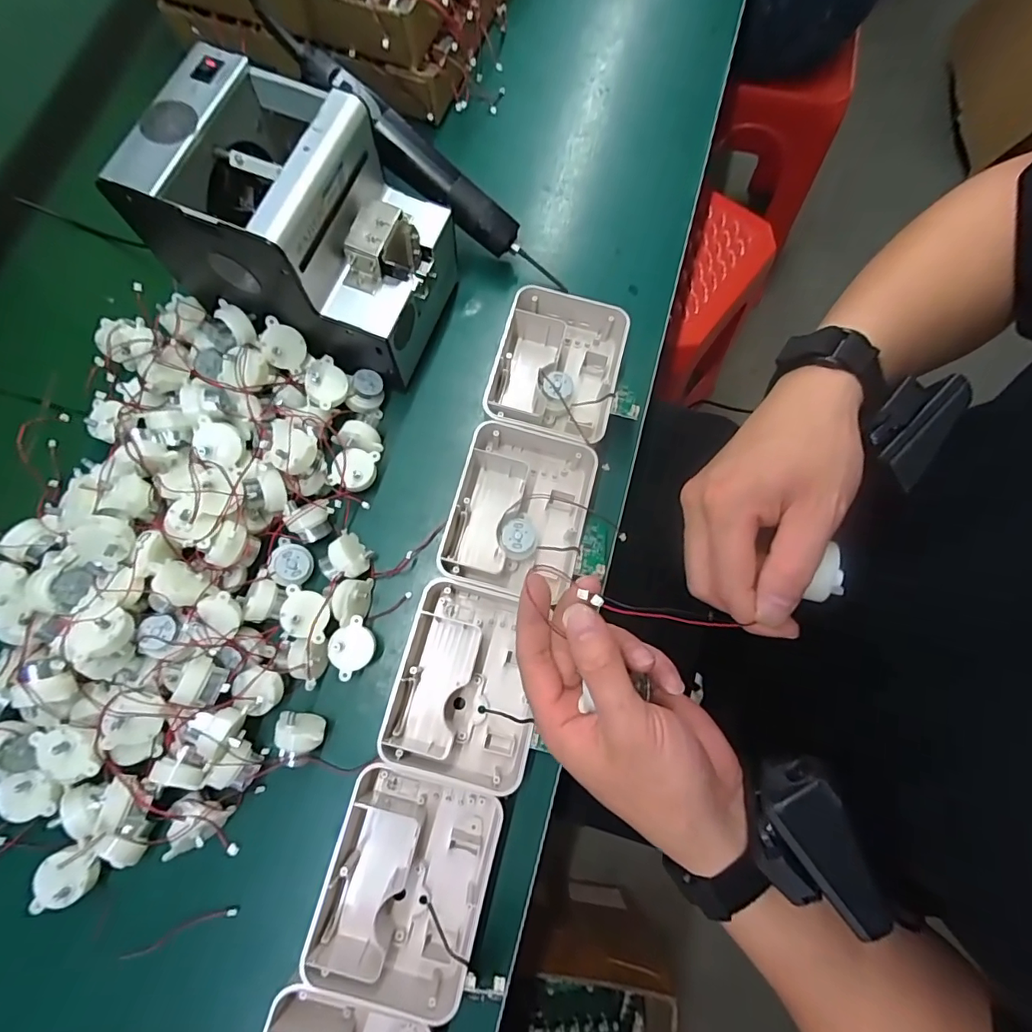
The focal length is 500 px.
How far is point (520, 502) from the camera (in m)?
0.37
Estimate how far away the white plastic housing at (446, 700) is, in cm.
36.3
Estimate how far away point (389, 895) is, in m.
0.31
